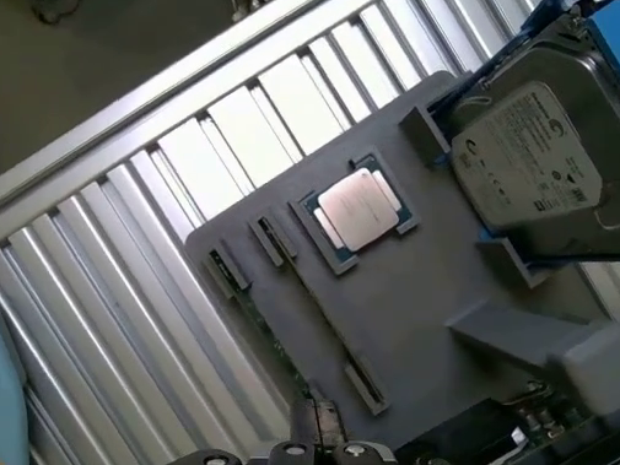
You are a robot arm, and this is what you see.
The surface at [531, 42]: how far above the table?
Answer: It's 5.3 inches up.
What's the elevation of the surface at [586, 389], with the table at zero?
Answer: Its height is 5.7 inches.
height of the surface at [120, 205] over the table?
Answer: Its height is 0.0 inches.
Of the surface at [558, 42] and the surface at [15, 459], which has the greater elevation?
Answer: It's the surface at [558, 42].
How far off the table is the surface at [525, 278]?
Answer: Its height is 1.8 inches.
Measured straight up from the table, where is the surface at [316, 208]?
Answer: Its height is 0.8 inches.
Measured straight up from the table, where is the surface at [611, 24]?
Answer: Its height is 6.4 inches.
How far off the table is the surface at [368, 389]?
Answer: It's 1.0 inches up.
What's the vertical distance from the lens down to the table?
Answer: It's 12.9 inches up.
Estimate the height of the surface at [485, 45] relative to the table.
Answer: It's 0.0 inches up.
